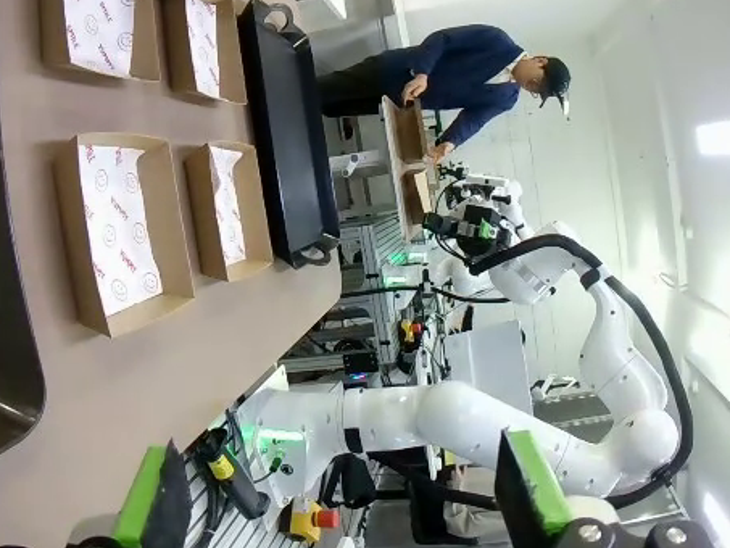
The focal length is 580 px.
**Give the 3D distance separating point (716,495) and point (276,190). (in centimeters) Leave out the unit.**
396.7

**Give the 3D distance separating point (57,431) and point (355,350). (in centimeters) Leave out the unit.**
236.7

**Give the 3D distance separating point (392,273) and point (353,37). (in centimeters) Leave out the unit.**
232.7

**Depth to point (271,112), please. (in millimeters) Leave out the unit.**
855

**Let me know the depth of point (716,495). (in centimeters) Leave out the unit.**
333.4

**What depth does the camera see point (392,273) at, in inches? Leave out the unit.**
107.7

